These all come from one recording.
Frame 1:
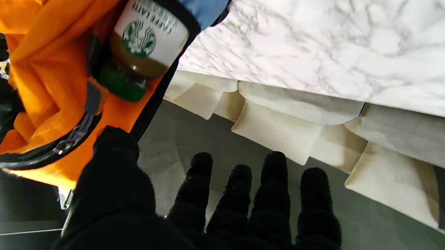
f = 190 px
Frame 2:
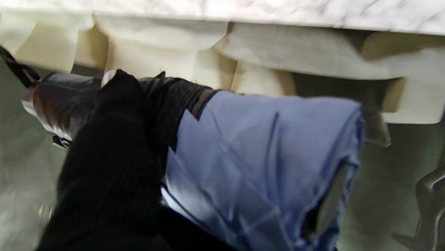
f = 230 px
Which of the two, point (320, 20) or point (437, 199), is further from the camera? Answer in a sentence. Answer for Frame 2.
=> From the camera's viewpoint, the farther of point (320, 20) and point (437, 199) is point (437, 199).
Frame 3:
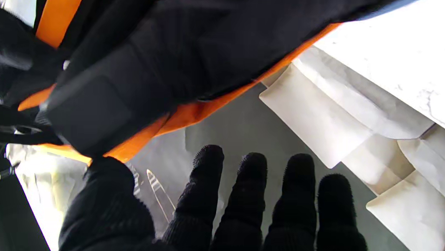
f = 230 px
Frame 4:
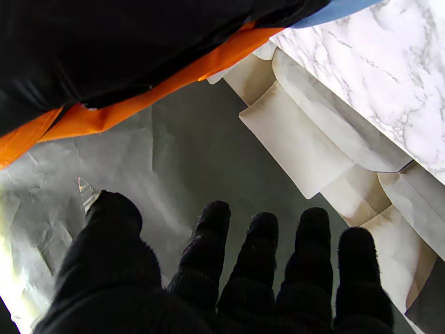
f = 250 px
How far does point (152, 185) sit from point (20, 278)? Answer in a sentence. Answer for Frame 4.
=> The straight-line distance between point (20, 278) and point (152, 185) is 21.5 in.
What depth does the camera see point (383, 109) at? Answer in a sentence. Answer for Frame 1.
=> Point (383, 109) appears at a camera distance of 20.8 in.
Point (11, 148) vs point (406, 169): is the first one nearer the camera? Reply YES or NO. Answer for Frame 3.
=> NO
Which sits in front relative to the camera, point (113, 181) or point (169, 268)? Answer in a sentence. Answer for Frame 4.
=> The nearer to the camera, of point (113, 181) and point (169, 268), is point (169, 268).
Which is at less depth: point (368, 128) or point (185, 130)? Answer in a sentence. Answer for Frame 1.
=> Of point (368, 128) and point (185, 130), the shallower in depth is point (368, 128).
